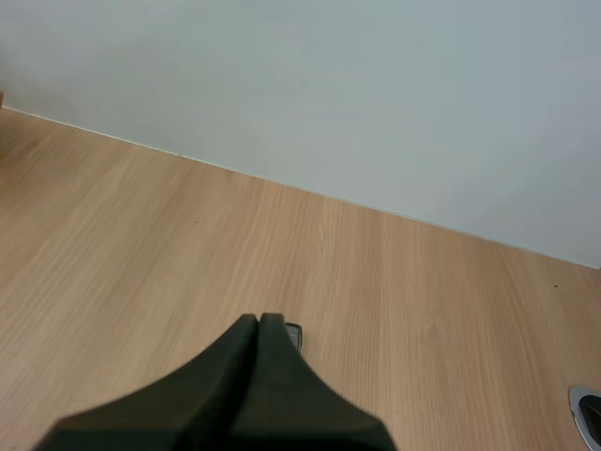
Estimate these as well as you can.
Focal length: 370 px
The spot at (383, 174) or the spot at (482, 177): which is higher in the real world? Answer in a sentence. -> The spot at (482, 177) is higher.
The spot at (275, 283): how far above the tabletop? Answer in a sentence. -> Its height is 0.000 meters.
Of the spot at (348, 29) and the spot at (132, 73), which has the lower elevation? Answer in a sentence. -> The spot at (132, 73) is lower.
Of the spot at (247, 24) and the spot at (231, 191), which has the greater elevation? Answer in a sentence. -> The spot at (247, 24) is higher.
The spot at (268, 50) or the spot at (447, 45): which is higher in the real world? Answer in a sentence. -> It's the spot at (447, 45).
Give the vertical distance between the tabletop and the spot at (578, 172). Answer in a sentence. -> It's 0.133 meters up.
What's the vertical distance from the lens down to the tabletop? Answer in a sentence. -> The camera is at 0.327 meters.
